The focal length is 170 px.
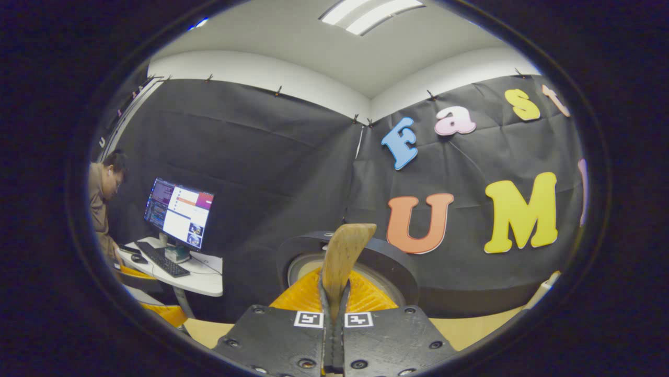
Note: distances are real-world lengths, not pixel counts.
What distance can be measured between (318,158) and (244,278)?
1056 mm

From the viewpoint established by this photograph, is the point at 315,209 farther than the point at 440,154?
Yes

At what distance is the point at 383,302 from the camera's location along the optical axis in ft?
0.276

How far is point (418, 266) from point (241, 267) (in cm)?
99.9

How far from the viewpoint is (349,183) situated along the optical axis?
126.6cm

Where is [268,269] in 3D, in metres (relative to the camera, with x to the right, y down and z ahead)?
(-0.383, 0.451, 0.919)

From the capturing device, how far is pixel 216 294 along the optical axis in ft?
1.715

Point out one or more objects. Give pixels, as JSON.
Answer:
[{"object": "lid", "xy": [387, 262]}, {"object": "person", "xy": [102, 199]}]

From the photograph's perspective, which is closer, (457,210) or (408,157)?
(457,210)

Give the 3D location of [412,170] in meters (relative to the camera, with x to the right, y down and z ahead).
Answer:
(0.443, -0.212, 0.868)

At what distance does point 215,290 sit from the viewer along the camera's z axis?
54.6cm

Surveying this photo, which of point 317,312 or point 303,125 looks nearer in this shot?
point 317,312

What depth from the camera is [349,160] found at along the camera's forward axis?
1.312 metres

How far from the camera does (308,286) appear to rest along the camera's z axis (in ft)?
0.354

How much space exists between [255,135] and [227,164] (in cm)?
31.1

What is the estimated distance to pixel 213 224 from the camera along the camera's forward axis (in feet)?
3.087

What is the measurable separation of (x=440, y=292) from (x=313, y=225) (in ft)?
2.737

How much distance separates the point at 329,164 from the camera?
4.006 feet
